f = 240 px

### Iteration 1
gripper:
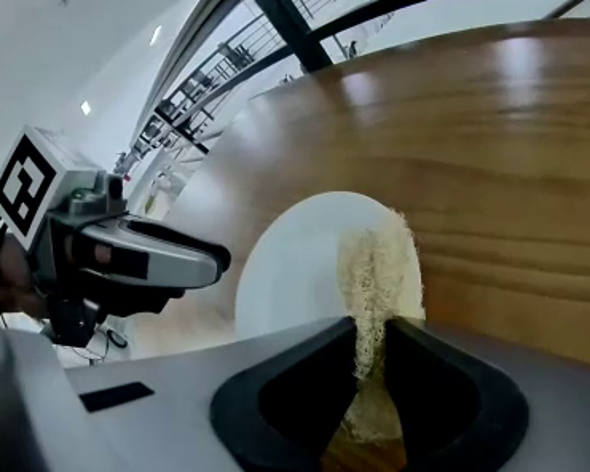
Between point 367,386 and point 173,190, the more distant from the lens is point 173,190.
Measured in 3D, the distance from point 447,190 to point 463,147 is 42 millimetres.

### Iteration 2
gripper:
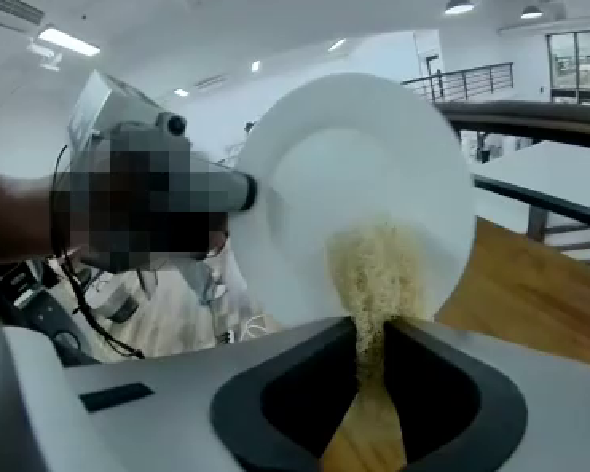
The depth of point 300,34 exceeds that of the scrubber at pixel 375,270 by 3591 millimetres.
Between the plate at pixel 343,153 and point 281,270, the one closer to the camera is the plate at pixel 343,153.
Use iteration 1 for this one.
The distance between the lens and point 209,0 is 389 millimetres.

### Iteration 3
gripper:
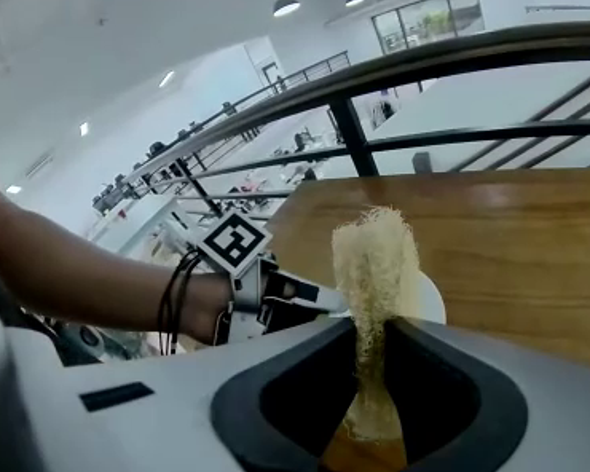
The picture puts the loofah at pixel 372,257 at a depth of 100 millimetres.
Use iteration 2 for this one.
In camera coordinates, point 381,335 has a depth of 101 millimetres.
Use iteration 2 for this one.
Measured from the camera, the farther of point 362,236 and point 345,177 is point 345,177.
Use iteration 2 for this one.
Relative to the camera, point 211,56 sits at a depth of 3909 millimetres.
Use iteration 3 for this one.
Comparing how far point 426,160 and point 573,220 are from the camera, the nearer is point 573,220.
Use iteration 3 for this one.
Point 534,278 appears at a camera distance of 239 millimetres.
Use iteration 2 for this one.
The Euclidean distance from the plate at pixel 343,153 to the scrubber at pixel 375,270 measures 69 millimetres.
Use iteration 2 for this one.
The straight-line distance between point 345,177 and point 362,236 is 42 millimetres.
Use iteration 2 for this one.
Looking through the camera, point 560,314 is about 238 millimetres away.
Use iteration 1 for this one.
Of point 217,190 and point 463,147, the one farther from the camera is point 217,190.
